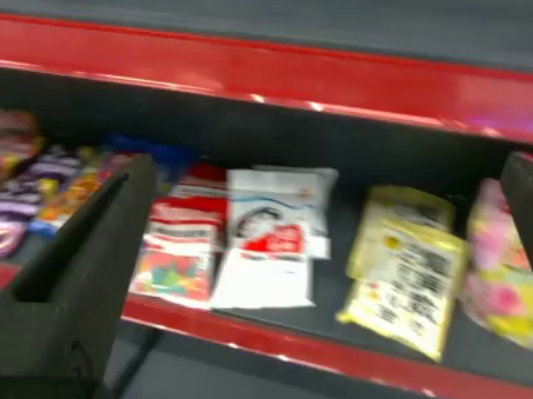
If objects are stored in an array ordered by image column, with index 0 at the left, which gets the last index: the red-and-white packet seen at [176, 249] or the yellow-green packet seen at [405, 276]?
the yellow-green packet

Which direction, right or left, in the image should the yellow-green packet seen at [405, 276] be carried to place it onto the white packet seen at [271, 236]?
left

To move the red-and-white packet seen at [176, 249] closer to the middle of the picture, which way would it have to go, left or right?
right

